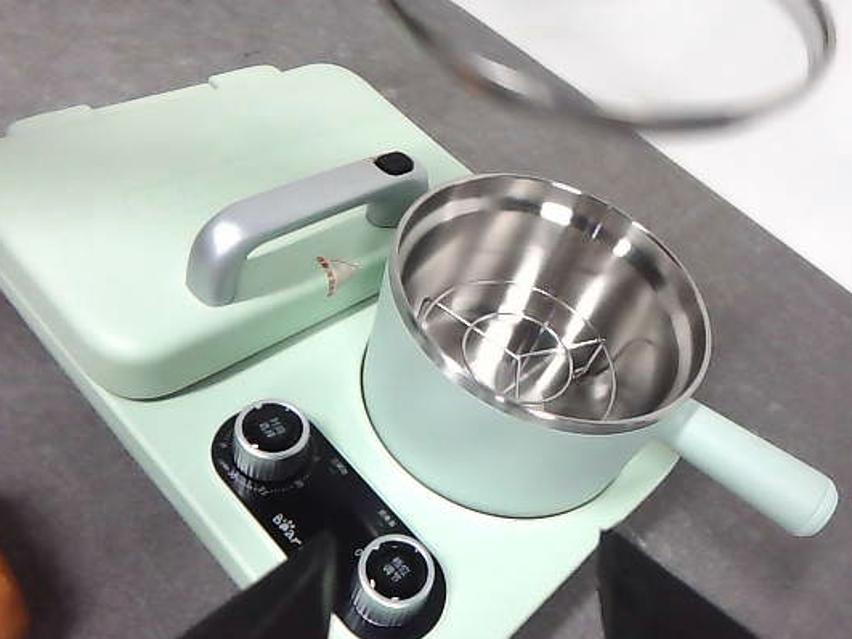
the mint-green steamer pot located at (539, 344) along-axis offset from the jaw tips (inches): 10.3
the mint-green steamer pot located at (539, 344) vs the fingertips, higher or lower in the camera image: higher
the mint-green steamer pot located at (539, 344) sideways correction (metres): right: 0.040
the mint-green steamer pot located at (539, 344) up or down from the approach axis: down
